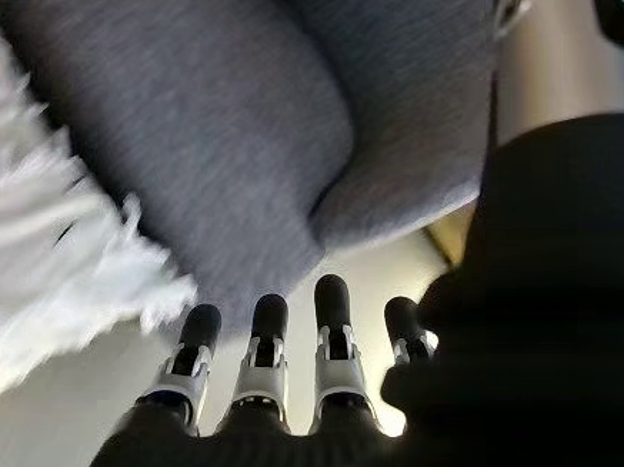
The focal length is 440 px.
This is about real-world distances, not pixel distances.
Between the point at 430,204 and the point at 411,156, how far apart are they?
11.5 centimetres

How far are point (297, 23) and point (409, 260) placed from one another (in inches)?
42.19

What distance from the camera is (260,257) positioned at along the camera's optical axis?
1.651 ft

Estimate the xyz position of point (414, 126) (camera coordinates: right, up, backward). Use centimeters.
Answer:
(17.0, 17.8, -72.0)

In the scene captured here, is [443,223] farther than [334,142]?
Yes

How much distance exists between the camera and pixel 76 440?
2.062 ft

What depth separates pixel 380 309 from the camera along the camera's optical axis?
1.42m

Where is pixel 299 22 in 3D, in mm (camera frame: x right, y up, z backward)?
(-26, 424, -850)

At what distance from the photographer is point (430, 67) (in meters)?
0.80

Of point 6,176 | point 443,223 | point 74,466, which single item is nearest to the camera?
point 6,176

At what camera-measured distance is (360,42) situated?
0.86 meters

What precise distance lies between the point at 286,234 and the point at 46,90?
12.02 inches

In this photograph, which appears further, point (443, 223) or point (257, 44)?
point (443, 223)

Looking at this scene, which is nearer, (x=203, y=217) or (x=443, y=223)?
(x=203, y=217)

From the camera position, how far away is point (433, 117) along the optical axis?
0.71 meters

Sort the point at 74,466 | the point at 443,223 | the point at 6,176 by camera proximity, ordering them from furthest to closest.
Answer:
1. the point at 443,223
2. the point at 74,466
3. the point at 6,176

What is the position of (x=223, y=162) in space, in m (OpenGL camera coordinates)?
(-0.105, 0.084, -0.509)

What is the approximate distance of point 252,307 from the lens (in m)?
0.47

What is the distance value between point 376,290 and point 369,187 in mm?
870

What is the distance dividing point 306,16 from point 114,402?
0.78 m

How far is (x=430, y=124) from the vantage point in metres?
0.69

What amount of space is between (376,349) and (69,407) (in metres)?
0.87

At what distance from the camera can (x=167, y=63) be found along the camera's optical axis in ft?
1.63
